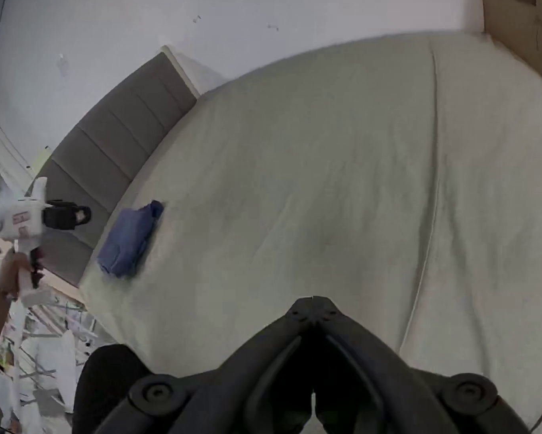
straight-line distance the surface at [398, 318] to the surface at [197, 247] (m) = 0.331
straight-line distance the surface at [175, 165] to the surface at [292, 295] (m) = 0.579
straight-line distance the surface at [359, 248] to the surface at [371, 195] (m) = 0.082
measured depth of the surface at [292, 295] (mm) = 262
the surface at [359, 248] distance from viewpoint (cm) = 25.3
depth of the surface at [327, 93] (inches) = 20.1
